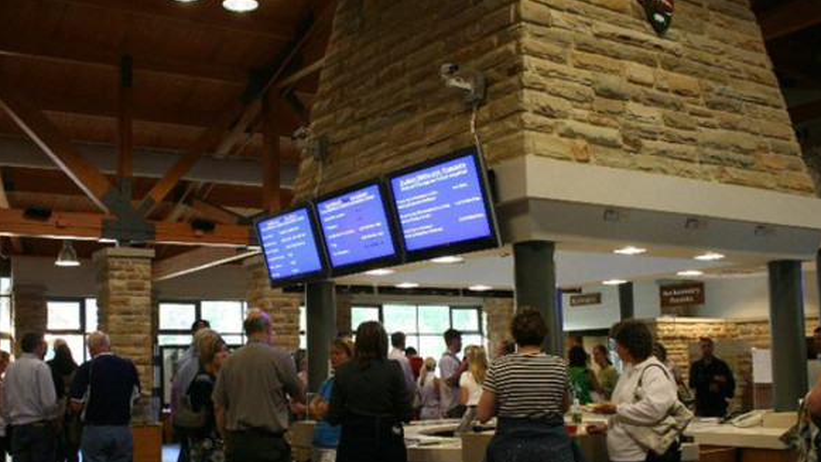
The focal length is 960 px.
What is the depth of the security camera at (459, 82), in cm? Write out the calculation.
Endpoints: (441, 64), (484, 101)
True size ≈ 35.2 cm
Size in the image = √((484 − 441)² + (101 − 64)²) = 57 px
Distance from the camera = focal length × true size / size in the image = 960 × 35.2 / 57 = 592.8 cm
